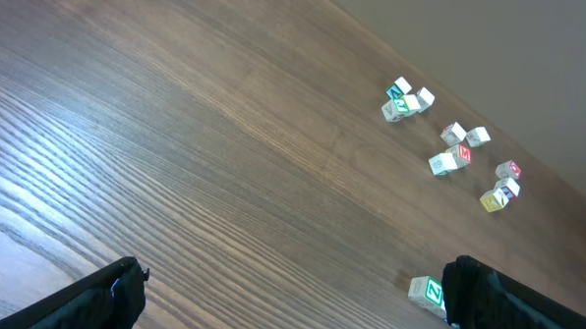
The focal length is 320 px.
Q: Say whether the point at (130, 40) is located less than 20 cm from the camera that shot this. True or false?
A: false
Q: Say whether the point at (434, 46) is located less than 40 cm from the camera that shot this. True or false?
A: false
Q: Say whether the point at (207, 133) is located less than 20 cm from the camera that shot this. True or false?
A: false
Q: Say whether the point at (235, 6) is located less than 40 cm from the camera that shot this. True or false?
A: false
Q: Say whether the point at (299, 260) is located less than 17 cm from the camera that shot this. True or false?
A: false
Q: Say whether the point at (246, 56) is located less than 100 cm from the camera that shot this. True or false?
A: true
